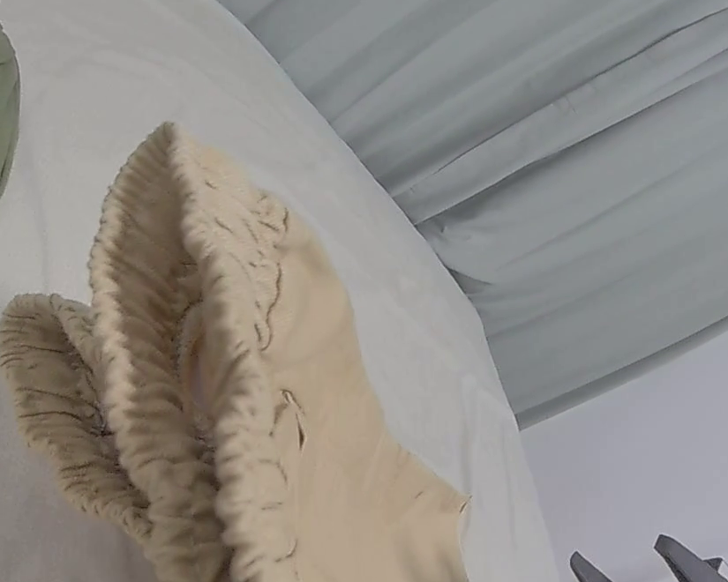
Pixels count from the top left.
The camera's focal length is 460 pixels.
Camera-to-spot at column 398, row 13 range?
A: 1.06 m
B: 1.67 m
=> A
Estimate the real-world distance between the spot at column 649, row 345 and the spot at column 458, row 451.
A: 0.87 m
B: 0.44 m
C: 3.43 m
D: 1.73 m
=> D
Pick the farther one: the spot at column 616, row 429 or the spot at column 458, row 451.
A: the spot at column 616, row 429
B: the spot at column 458, row 451
=> A
Depth-wise, the spot at column 628, row 422 or the spot at column 27, row 272: which comes first?
A: the spot at column 27, row 272
B: the spot at column 628, row 422
=> A
how about the spot at column 649, row 345, is it farther than 3 m from the camera
A: Yes
B: No
=> B
Could you work out the distance between the spot at column 27, row 272 and the spot at column 634, row 477?
A: 4.76 m
B: 2.31 m
C: 20.17 m
D: 9.80 m
=> B
Please give distance of the spot at column 628, row 422 from the spot at column 398, row 13.
A: 0.89 m
B: 0.43 m
C: 1.87 m
D: 0.20 m
=> C
